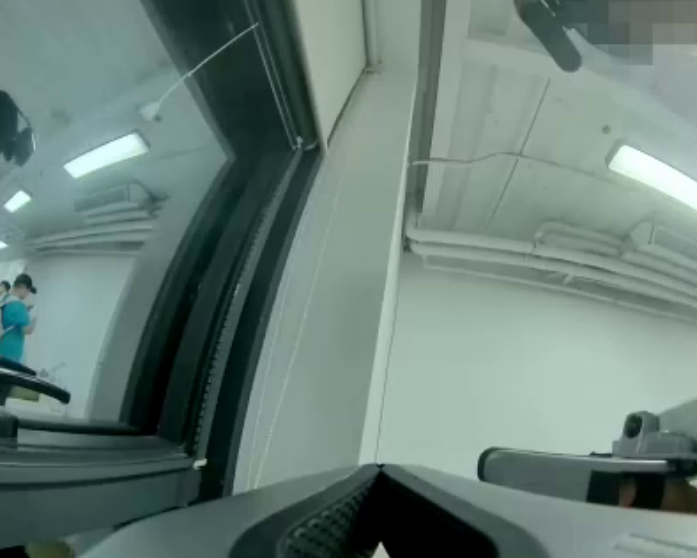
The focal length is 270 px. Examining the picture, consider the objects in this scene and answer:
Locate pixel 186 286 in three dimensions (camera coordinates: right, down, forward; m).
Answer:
(-0.324, 0.004, 0.508)

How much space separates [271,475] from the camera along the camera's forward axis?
0.39m

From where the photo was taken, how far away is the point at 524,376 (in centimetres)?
185.0

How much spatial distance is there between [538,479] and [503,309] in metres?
2.45

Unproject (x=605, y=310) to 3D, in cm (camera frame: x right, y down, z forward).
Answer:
(257.7, 19.2, 197.8)

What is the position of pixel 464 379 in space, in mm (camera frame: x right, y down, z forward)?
(943, 803, 1929)

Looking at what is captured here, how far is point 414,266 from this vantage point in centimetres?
249.5

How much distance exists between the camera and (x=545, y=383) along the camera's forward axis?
1786mm

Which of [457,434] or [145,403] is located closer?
[145,403]

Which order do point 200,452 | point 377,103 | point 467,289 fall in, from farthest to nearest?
point 467,289 > point 377,103 > point 200,452

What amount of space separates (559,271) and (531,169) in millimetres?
900

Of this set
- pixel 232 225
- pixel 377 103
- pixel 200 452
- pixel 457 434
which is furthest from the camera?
pixel 457 434

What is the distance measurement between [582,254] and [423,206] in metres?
1.38

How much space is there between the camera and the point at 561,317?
2.03m

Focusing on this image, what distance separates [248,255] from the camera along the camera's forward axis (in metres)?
0.53

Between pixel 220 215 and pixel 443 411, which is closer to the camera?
pixel 220 215

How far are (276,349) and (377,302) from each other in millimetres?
220

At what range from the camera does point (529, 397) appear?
5.765ft

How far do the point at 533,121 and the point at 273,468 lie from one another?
2.05 meters

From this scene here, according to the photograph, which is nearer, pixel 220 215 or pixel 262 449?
pixel 262 449

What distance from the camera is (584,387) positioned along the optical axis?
1.69 m

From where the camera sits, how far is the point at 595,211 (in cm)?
167.1

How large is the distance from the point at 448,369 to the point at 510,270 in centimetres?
107.9
